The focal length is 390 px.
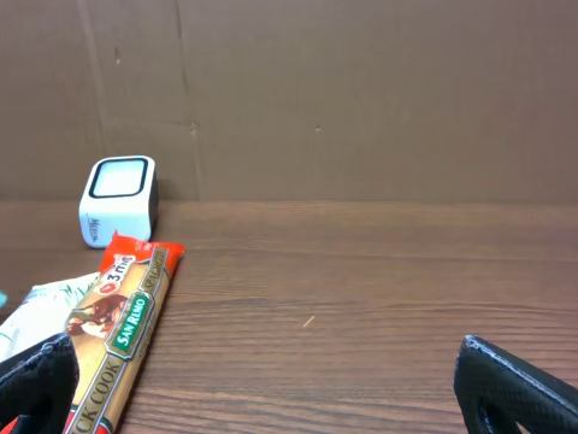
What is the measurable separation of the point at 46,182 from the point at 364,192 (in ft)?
1.80

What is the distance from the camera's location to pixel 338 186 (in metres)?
0.65

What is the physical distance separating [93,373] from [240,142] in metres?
0.42

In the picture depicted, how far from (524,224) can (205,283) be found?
1.490ft

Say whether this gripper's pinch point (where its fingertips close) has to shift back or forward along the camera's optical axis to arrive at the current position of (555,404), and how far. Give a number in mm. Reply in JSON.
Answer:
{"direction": "back", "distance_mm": 28}

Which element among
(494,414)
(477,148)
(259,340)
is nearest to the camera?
(494,414)

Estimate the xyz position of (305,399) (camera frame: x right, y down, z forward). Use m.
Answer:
(0.012, 0.141, 0.304)

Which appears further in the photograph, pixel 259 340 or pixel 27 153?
pixel 27 153

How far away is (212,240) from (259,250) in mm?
71

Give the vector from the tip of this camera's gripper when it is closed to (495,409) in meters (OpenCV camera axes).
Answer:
(0.049, 0.005, -0.011)

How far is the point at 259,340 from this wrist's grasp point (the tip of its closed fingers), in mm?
278

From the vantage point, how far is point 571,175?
62.7 cm

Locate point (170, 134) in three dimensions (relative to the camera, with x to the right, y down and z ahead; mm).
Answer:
(-190, -132, 613)

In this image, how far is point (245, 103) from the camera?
58.7 centimetres

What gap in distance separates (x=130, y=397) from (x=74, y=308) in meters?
0.10

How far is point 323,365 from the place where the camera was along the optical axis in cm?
33.5

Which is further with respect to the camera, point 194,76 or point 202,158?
point 202,158

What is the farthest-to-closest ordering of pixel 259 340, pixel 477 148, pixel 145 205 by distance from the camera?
pixel 477 148 > pixel 145 205 > pixel 259 340

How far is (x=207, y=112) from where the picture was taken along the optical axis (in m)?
0.59

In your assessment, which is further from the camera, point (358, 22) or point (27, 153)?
point (27, 153)

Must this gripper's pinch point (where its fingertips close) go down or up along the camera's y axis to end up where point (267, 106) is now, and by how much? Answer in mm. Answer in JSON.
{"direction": "up", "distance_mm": 201}

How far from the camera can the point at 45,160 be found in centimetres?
63.9

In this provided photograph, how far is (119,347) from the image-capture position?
0.30 metres

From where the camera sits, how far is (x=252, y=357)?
13.46 inches

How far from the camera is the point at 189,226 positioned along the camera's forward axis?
0.57m

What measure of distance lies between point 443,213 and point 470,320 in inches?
9.76

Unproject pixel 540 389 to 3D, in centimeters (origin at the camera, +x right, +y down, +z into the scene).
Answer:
(4.3, 3.0, 7.0)
